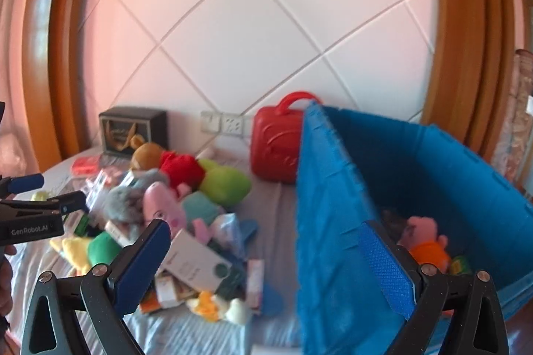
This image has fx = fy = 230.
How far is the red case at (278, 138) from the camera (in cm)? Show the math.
True size ≈ 28.9 cm
Edges: (265, 179), (293, 92)
Size in pixels = √((293 - 265)² + (179 - 92)²) = 91 px
Distance from the camera = focal length · true size / size in pixels = 230 · 28.9 / 91 = 73.0 cm
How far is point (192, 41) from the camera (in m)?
0.705
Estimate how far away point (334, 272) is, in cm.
17.4
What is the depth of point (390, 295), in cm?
7.0
